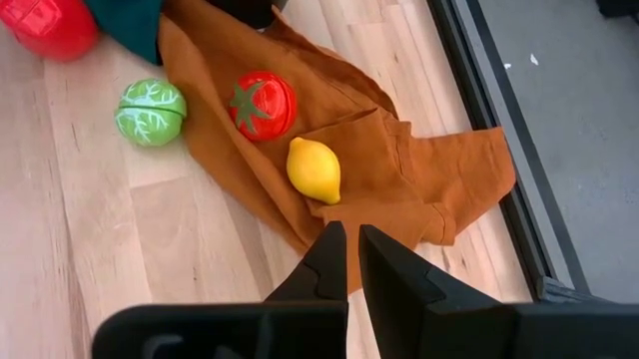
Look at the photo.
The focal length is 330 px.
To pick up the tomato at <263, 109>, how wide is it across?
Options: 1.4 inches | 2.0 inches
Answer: 2.0 inches
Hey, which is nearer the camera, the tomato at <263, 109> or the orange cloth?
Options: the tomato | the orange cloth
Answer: the tomato
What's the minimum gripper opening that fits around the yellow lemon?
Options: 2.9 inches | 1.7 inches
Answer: 1.7 inches
